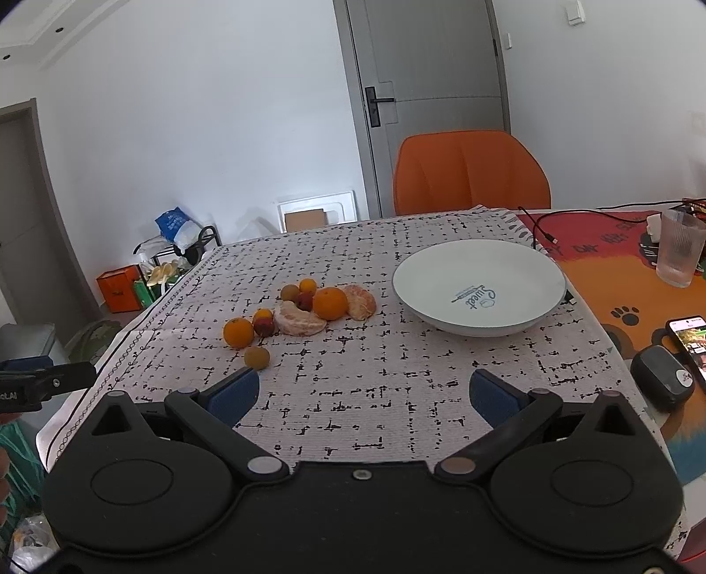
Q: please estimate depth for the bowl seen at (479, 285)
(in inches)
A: Maybe 15.9 inches.
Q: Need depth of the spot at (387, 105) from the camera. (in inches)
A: Its depth is about 62.8 inches.
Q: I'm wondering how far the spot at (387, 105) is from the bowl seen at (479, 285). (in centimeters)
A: I'd say 156.0 centimeters.
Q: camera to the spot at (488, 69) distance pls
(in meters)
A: Close to 1.439 meters.
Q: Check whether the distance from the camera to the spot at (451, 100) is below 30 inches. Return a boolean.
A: False
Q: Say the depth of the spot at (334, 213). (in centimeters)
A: Roughly 190.7 centimeters from the viewpoint.
